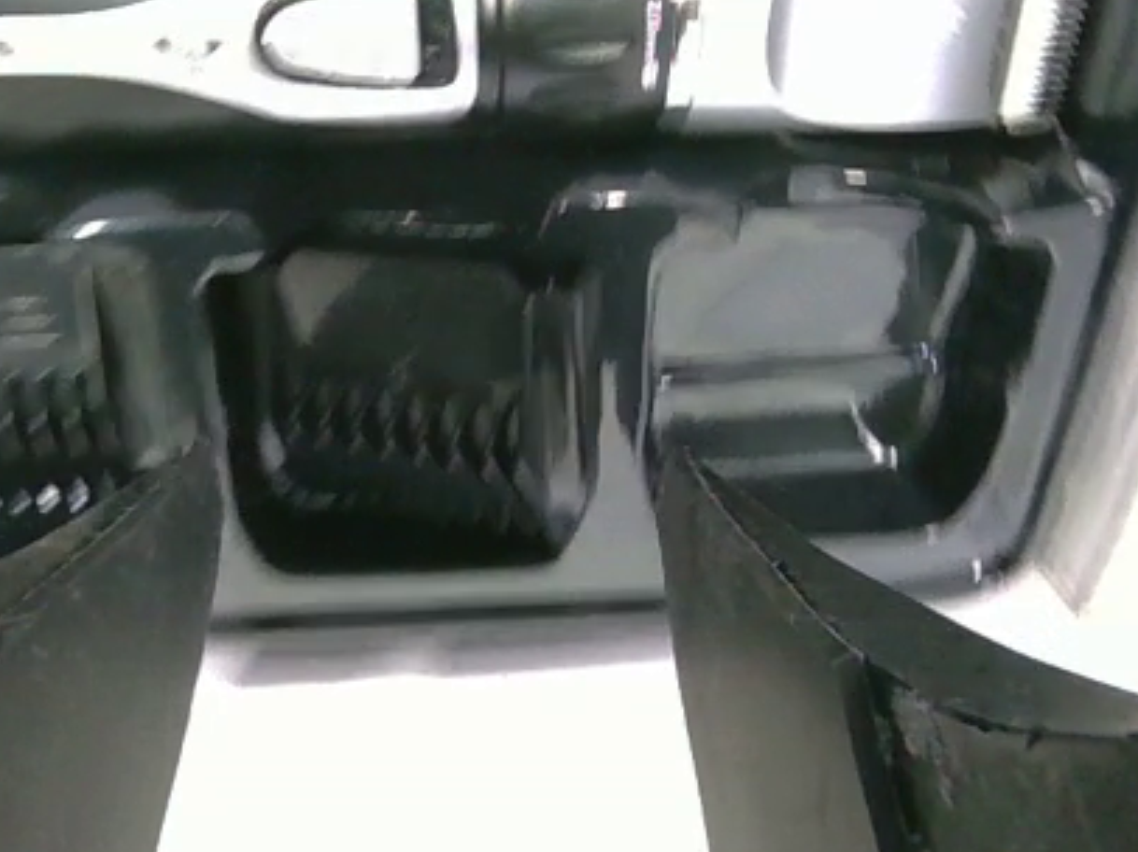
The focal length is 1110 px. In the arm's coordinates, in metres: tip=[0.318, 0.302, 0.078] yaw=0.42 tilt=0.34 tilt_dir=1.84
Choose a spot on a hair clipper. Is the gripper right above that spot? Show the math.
Hair clipper: at (396, 7)
Where the gripper would land: (433, 429)
Error right in the image ~ -0.003 m
Error up in the image ~ 0.062 m
Image right, in the arm's axes = (cos(yaw), sin(yaw)) = (cos(0.42), sin(0.42)) = (0.913, 0.408)
Image up, in the arm's axes = (-sin(yaw), cos(yaw)) = (-0.408, 0.913)
Move = error right * image right + error up * image up = -0.003 * (0.913, 0.408) + 0.062 * (-0.408, 0.913) = (-0.028, 0.055) m
New position = tip + move = (0.318, 0.302) + (-0.028, 0.055) = (0.290, 0.357) m
Distance to move = sqrt((-0.028)**2 + 0.055**2) = 0.062 m
Lined up (within 0.02 m)? 0.062 >= 0.02, so no
